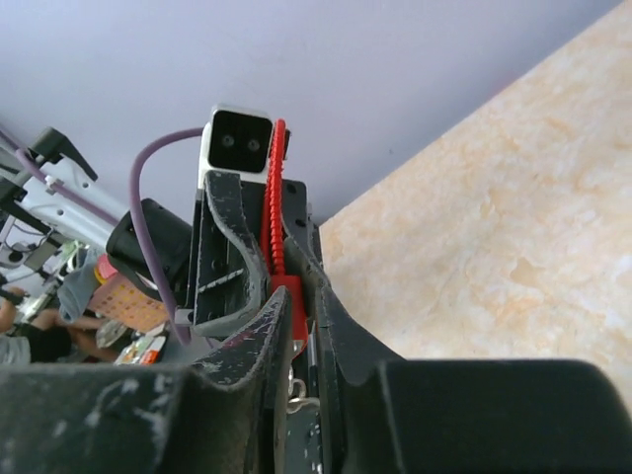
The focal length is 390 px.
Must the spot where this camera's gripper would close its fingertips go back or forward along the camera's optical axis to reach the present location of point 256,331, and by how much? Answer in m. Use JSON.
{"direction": "back", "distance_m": 0.052}

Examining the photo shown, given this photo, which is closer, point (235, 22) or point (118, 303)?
point (235, 22)

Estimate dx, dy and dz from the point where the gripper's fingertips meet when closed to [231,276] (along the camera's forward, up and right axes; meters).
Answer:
(0.046, 0.002, -0.039)

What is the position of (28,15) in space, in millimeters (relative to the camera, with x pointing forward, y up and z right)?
(561, 329, -421)

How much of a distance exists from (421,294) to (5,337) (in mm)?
2997

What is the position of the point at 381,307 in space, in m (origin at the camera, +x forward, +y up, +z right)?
(0.492, -0.086, 0.084)

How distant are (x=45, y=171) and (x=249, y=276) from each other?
308 mm

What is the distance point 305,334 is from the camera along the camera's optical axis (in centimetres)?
16.8

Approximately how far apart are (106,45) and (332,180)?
0.43 meters

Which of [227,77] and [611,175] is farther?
[227,77]

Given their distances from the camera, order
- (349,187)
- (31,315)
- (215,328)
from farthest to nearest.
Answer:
(31,315) → (349,187) → (215,328)

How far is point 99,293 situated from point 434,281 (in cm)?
71.2

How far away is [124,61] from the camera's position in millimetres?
604

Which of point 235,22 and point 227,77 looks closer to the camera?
point 235,22

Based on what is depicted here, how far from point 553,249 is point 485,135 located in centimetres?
24.5

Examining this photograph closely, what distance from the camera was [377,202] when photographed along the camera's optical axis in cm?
64.6

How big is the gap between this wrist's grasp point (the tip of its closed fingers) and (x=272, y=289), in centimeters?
2.1

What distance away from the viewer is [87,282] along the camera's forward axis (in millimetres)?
822

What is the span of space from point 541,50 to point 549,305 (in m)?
0.49

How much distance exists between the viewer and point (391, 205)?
0.61 meters

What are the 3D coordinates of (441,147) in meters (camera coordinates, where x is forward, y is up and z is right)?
(0.620, 0.149, 0.202)

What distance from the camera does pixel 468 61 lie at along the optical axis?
0.64m

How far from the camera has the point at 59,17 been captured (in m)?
0.56

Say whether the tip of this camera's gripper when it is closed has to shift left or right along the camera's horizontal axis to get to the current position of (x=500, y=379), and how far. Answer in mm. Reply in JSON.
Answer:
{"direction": "right", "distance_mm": 20}

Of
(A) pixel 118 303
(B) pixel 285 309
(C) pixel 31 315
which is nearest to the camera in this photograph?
(B) pixel 285 309

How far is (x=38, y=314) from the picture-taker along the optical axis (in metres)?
2.63

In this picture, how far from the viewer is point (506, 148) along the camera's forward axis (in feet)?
1.69
